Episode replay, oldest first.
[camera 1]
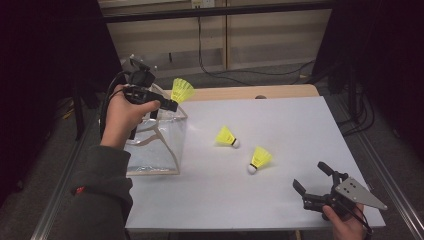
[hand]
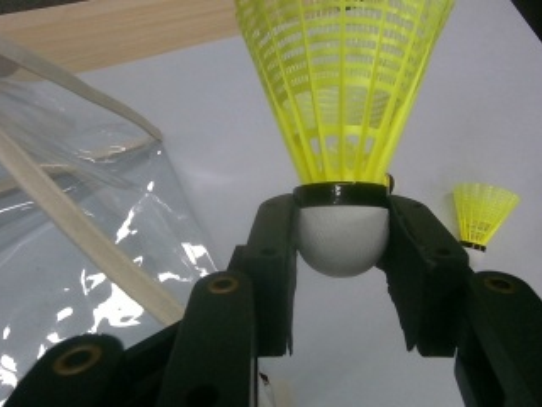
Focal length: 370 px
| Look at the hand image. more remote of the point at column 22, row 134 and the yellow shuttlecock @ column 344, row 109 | point at column 22, row 134 |
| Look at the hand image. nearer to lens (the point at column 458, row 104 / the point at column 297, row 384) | point at column 297, row 384 |
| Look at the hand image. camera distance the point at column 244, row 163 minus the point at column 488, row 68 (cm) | -11 |
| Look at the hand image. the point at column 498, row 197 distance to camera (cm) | 34 |
